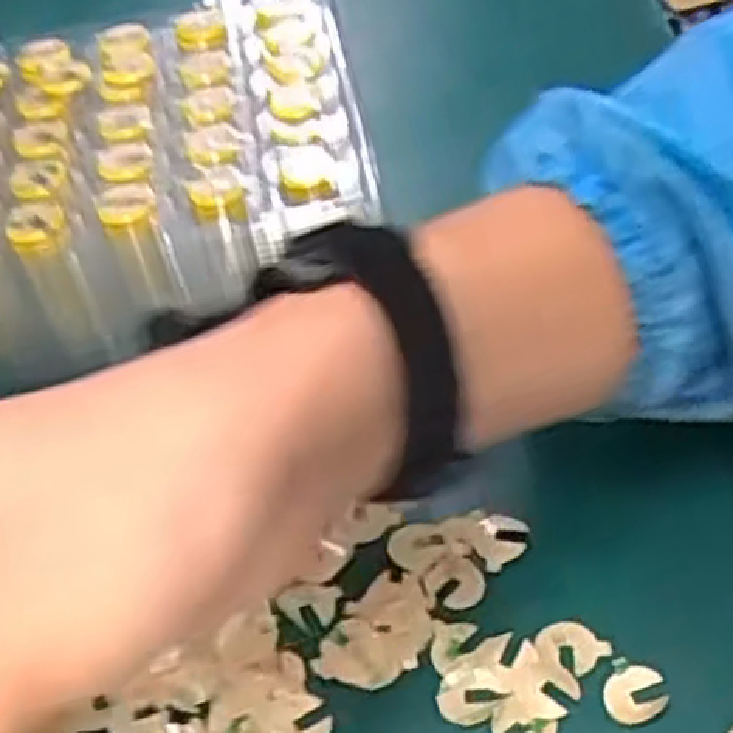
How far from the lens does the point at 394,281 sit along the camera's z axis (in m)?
0.269

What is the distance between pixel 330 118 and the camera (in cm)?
41.4

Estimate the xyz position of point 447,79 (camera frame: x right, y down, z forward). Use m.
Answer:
(0.043, -0.152, 0.617)

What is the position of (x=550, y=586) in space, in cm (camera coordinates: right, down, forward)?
(5.5, 6.6, 33.9)

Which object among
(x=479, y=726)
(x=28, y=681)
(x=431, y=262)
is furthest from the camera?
(x=479, y=726)

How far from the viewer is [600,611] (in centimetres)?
33.2

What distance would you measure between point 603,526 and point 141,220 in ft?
0.598

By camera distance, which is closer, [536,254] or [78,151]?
[536,254]

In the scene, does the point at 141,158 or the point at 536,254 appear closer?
the point at 536,254

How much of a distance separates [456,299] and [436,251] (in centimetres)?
1.3

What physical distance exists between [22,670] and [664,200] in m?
0.191

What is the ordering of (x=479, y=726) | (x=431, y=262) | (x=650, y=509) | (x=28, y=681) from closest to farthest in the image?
1. (x=28, y=681)
2. (x=431, y=262)
3. (x=479, y=726)
4. (x=650, y=509)

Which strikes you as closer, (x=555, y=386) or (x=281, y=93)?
(x=555, y=386)

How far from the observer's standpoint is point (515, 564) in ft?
1.135

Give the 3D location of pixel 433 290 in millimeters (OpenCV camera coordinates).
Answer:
(16, -18, 275)

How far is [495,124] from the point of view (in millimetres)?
616

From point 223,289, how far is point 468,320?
5.79 inches

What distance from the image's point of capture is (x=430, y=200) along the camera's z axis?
0.602 meters

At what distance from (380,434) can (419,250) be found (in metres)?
0.047

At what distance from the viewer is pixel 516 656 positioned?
32.3cm

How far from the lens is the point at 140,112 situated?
43.2 centimetres

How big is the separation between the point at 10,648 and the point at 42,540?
0.020 metres

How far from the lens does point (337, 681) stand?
0.326 m
